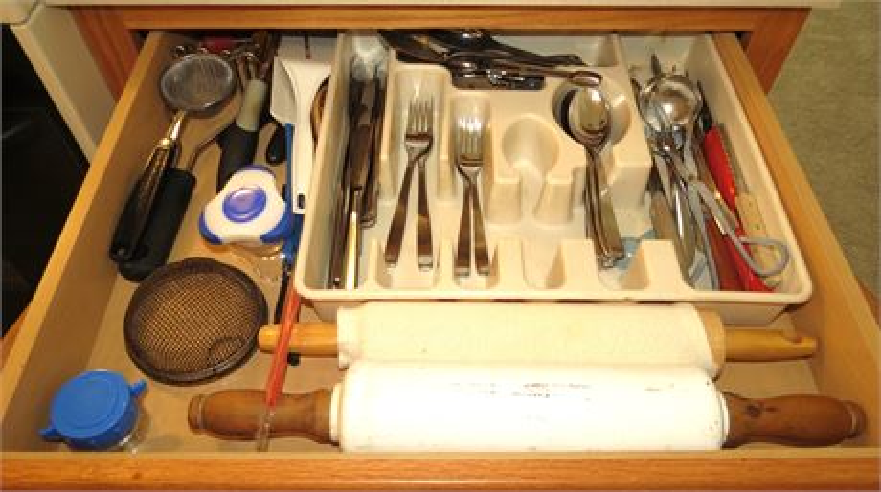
Which of the rolling pin seen at (x=527, y=408) or the utensil organizer is the shorter distance from the camera? -> Closer: the rolling pin
Does pixel (x=282, y=259) or pixel (x=680, y=357) sit farther from the camera? -> I think pixel (x=282, y=259).
Compare the depth of pixel (x=35, y=424) and pixel (x=207, y=167). Which is farther? -> Pixel (x=207, y=167), I'd say.
